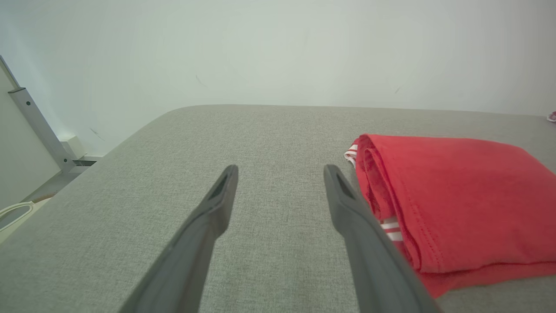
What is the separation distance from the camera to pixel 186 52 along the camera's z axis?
0.606m

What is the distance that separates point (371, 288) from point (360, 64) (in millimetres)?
642

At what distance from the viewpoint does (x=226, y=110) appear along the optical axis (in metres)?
0.465

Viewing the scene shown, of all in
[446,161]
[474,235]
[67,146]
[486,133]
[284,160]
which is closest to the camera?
[474,235]

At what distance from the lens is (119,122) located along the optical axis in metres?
0.752

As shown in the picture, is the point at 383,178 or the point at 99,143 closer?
the point at 383,178

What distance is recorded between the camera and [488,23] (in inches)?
19.48

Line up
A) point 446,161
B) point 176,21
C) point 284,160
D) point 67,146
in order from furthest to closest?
point 67,146, point 176,21, point 284,160, point 446,161

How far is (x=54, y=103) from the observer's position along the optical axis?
0.732 meters

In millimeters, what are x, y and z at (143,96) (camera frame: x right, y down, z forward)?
(-458, -232, 691)

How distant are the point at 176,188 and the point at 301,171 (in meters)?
0.156

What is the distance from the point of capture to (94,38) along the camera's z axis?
602 mm

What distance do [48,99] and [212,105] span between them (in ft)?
2.386

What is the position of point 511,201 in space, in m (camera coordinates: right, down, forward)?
(0.219, 0.035, 0.186)

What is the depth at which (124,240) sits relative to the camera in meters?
0.205

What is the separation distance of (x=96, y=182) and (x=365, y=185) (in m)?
0.351

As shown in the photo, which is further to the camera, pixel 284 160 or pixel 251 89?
pixel 251 89

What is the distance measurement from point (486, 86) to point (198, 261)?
84.3 centimetres

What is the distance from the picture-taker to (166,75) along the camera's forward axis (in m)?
0.647

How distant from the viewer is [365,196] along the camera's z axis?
0.712 ft

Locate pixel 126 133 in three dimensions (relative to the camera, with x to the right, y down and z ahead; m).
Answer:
(-0.576, -0.122, 0.771)

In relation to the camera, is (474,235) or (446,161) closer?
(474,235)

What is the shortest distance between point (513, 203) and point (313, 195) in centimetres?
18.9
